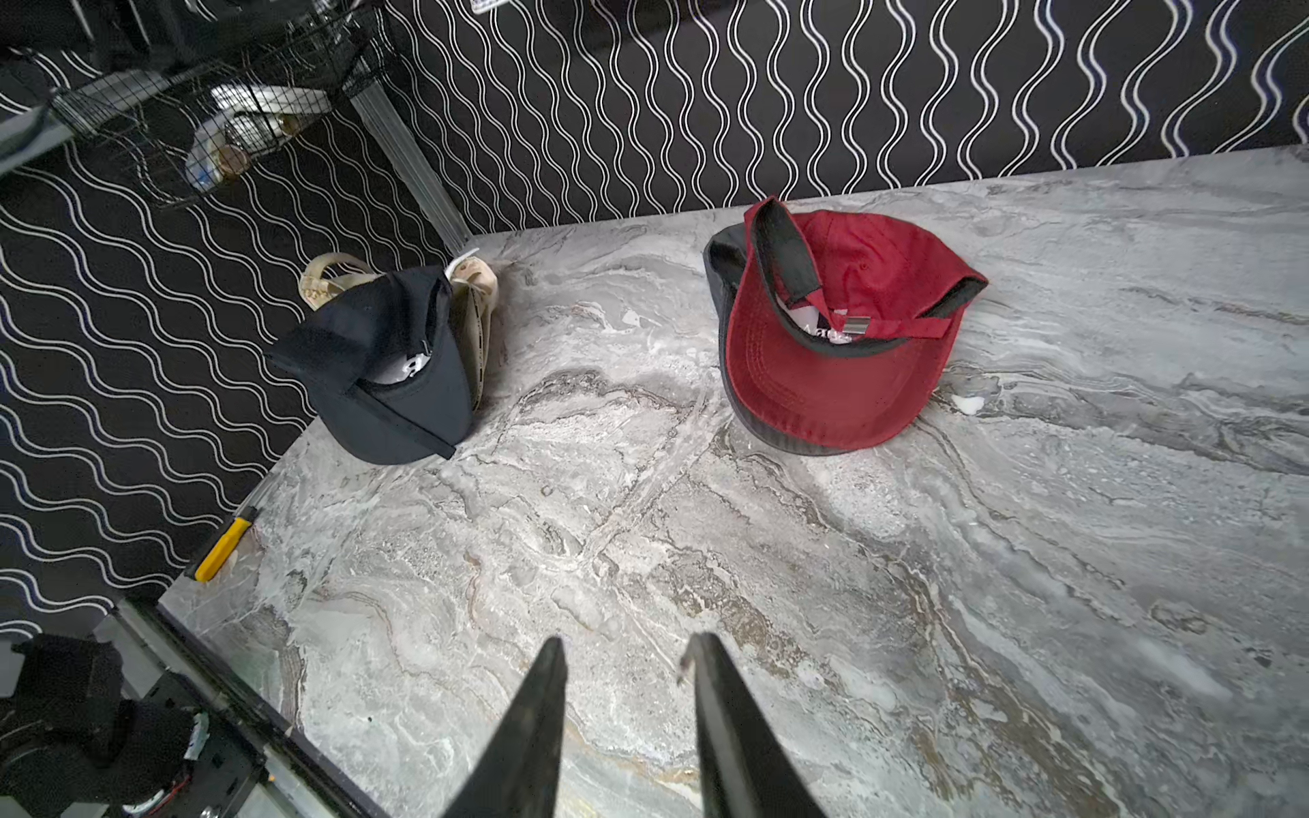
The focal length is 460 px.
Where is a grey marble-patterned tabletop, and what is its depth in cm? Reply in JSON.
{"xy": [708, 539], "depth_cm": 37.3}
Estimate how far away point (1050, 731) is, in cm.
24.2
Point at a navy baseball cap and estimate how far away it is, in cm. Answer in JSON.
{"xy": [396, 382], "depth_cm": 52.8}
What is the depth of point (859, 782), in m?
0.26
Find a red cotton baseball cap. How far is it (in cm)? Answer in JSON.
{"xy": [836, 369], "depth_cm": 40.0}
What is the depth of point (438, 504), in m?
0.50
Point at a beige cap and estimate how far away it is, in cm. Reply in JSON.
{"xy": [471, 312], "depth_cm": 58.1}
